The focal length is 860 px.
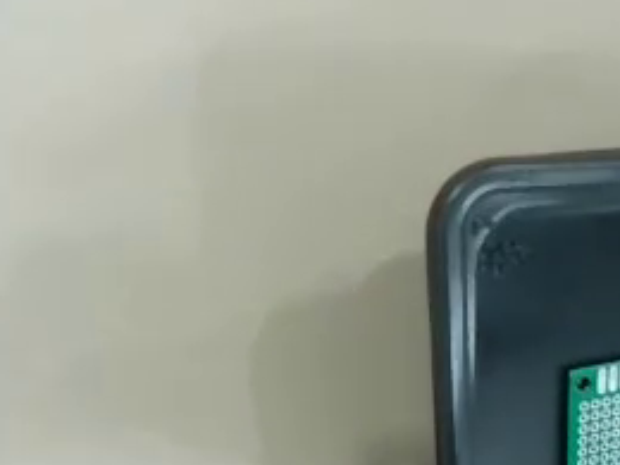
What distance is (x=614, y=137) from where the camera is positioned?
15.7cm

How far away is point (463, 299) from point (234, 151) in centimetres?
5.6

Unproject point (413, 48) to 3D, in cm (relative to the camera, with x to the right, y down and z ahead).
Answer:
(1.7, -3.2, 14.7)

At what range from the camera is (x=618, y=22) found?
15.1cm

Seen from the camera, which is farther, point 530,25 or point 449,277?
point 530,25

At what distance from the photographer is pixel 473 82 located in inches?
5.92

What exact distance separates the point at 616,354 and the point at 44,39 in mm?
113

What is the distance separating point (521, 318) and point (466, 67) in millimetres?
46

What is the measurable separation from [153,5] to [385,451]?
0.095 m

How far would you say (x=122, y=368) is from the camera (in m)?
0.154

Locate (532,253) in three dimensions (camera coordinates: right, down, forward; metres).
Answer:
(0.036, 0.003, 0.137)

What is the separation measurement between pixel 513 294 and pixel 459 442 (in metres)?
0.033

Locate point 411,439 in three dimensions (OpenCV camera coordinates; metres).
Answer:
(0.020, 0.041, 0.166)

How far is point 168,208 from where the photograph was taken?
14.8 cm

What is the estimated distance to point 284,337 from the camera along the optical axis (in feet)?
0.516

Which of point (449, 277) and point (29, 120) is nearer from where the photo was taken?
point (449, 277)

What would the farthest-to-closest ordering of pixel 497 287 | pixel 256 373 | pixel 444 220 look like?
pixel 256 373 > pixel 497 287 > pixel 444 220

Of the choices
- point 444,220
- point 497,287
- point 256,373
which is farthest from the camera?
point 256,373

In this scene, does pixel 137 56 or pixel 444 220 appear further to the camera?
pixel 137 56

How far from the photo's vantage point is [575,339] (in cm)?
14.1

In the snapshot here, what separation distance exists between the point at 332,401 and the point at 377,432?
0.012 m

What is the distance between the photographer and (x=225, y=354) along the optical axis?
15.6cm

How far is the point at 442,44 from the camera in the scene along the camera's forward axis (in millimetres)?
148
